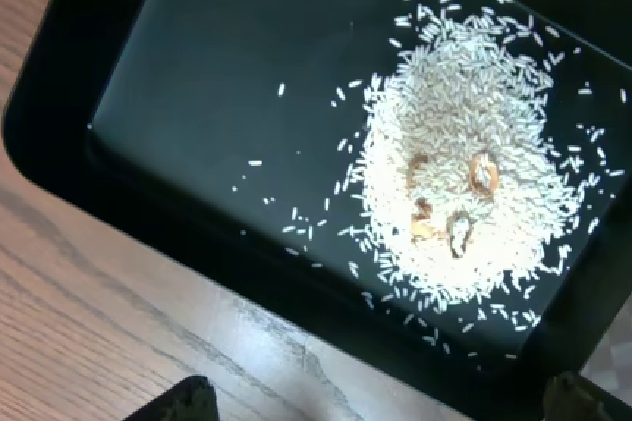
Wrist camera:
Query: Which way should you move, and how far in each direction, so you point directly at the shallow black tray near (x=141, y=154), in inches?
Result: left by 4.7 in and up by 0.0 in
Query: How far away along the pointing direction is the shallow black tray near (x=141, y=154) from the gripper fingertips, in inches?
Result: 6.4 in
